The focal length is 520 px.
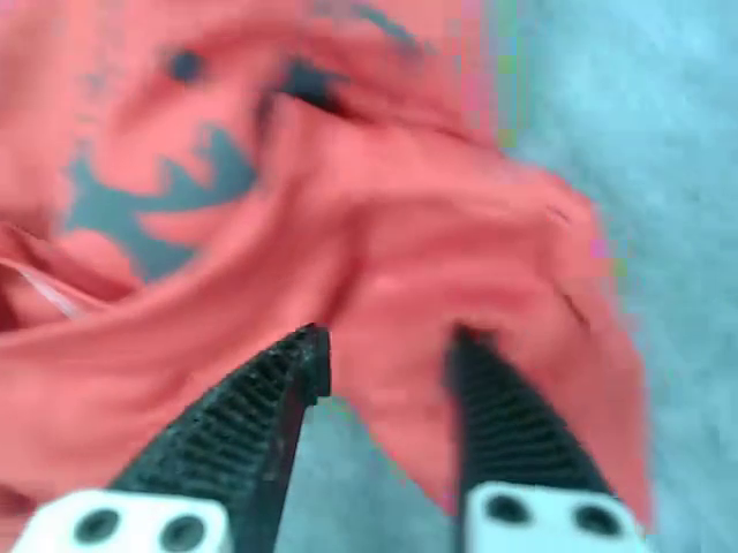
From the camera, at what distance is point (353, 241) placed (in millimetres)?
158

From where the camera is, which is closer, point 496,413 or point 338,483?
point 496,413

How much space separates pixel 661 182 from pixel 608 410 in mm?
68

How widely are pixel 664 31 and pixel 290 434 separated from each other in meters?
0.143

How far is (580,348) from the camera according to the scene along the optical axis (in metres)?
0.148

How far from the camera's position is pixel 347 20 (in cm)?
14.5

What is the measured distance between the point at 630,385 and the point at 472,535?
103 millimetres

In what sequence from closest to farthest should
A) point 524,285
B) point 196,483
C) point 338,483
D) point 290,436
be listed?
point 196,483, point 290,436, point 524,285, point 338,483

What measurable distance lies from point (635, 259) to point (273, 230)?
10.7 cm

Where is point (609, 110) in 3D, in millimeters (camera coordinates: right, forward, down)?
(70, 150, -45)

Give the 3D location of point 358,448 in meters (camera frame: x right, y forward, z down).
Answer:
(-0.002, 0.183, 0.063)

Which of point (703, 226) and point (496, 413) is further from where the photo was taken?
point (703, 226)

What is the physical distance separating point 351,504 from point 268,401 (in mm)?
101

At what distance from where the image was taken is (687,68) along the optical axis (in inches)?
5.67

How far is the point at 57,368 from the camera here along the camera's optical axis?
0.172m

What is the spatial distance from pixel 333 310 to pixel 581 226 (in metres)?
0.076

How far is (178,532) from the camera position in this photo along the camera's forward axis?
2.96 inches

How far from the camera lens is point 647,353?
0.160 metres

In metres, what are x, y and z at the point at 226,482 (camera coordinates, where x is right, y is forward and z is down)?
(-0.022, 0.085, 0.034)

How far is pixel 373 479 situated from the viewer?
0.184 m

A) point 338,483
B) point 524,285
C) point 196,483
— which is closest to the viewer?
point 196,483

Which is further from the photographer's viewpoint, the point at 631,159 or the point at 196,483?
the point at 631,159

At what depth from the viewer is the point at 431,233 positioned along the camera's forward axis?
15.4 centimetres
